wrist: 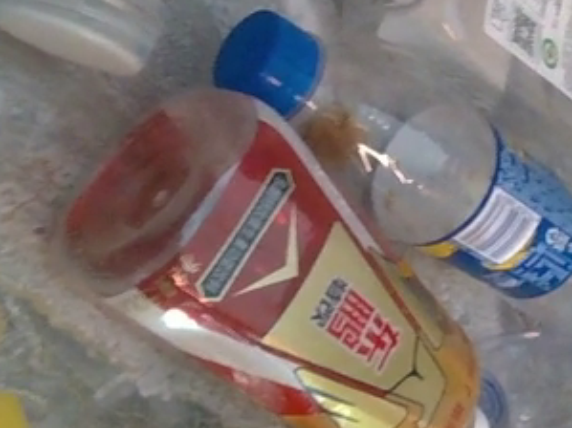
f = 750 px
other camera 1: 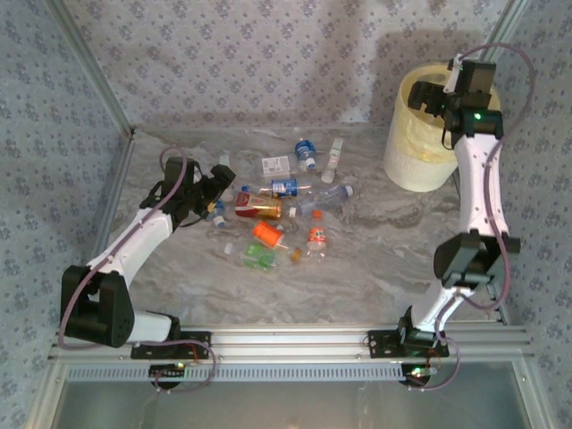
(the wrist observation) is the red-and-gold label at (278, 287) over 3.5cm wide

Yes

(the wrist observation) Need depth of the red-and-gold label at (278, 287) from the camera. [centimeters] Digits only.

19.5

